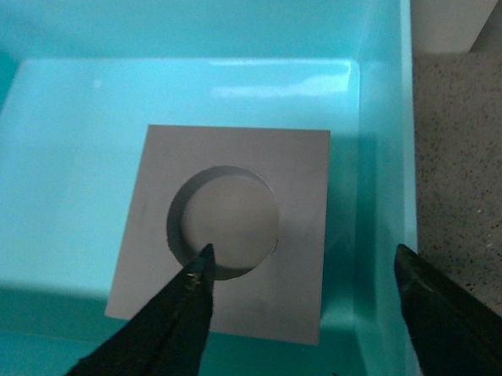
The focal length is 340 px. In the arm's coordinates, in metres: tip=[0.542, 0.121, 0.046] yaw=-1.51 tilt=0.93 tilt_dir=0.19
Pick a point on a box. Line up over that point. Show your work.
Box: at (113, 54)
Going straight down, the gripper lands at: (306, 270)
Error right in the image ≈ -0.158 m
Error up in the image ≈ 0.183 m
Image right, in the arm's axes = (cos(yaw), sin(yaw)) = (cos(-1.51), sin(-1.51)) = (0.061, -0.998)
Image up, in the arm's axes = (-sin(yaw), cos(yaw)) = (0.998, 0.061)
Move = error right × image right + error up × image up = -0.158 × (0.061, -0.998) + 0.183 × (0.998, 0.061) = (0.173, 0.169) m
New position = tip + move = (0.542, 0.121) + (0.173, 0.169) = (0.715, 0.290) m
Length of the move = √(0.173² + 0.169²) = 0.242 m
Lined up to begin with (within 0.02 m)? 0.242 ≥ 0.02, so no
